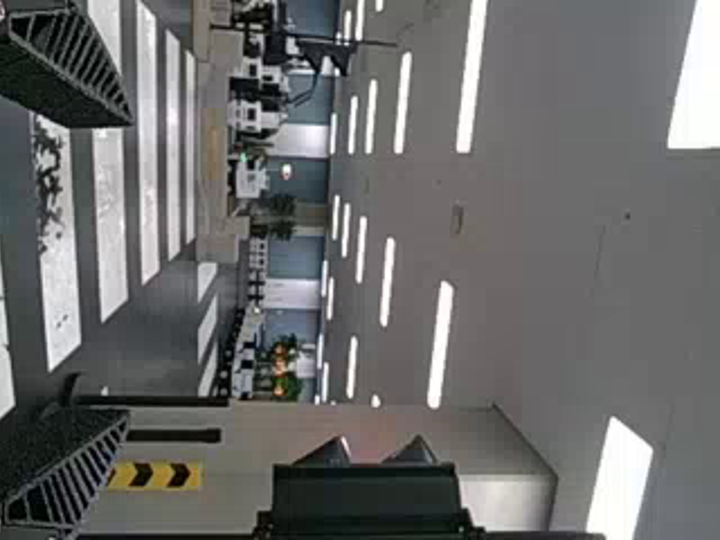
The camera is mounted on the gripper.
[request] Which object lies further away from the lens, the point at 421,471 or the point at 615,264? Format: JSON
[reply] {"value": "point at 615,264"}
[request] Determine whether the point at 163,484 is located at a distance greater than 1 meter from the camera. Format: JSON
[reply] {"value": true}
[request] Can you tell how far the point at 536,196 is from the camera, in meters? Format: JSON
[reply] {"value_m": 3.06}
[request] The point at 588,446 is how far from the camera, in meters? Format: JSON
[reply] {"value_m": 2.49}
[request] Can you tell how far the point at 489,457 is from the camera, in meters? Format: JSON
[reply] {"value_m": 2.84}
